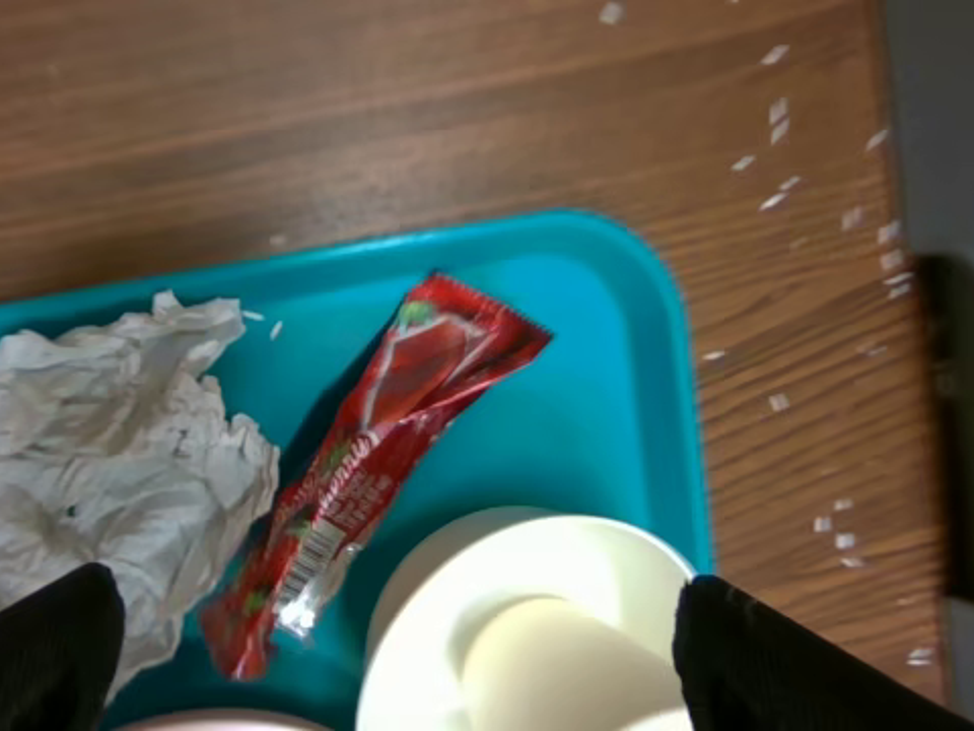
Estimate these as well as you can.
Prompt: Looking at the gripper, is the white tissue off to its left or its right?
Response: left

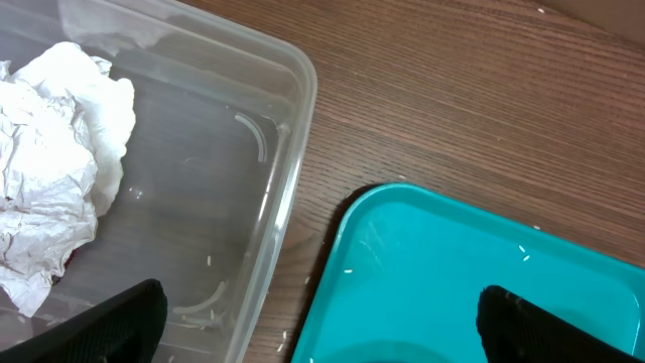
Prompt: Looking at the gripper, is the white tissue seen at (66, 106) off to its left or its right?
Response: left

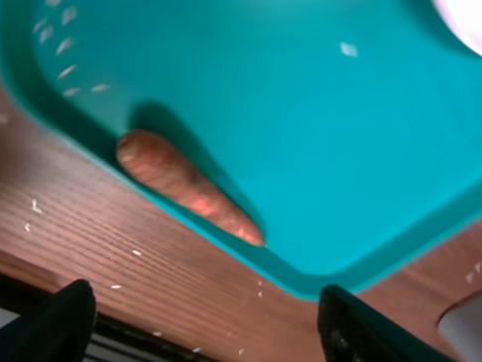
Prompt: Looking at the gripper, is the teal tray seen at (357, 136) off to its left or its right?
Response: right

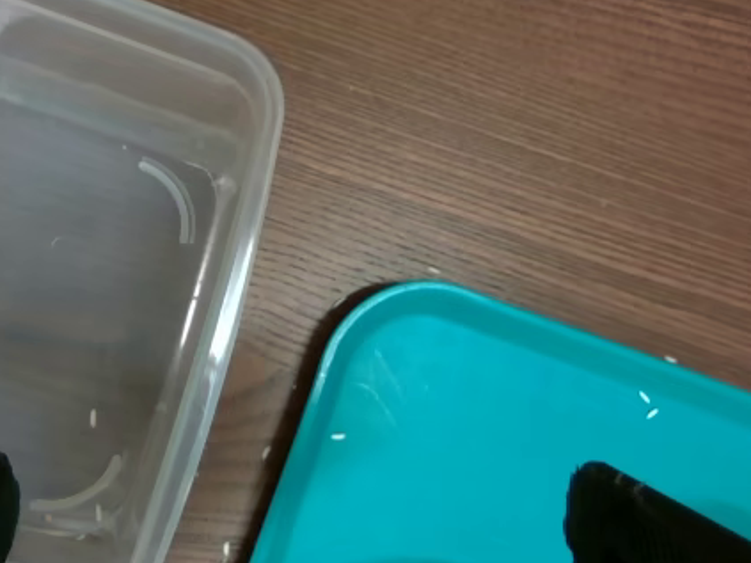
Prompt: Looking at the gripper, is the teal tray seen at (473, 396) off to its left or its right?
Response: right

